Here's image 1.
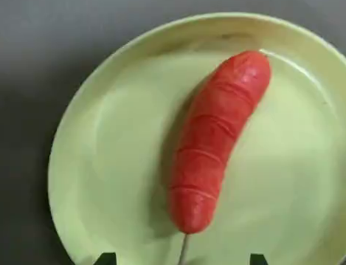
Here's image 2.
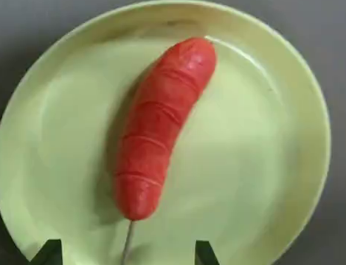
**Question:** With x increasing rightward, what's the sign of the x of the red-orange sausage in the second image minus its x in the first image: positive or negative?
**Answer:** negative

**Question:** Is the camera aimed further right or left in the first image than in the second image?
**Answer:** left

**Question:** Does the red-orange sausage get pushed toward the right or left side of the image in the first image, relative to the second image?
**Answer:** right

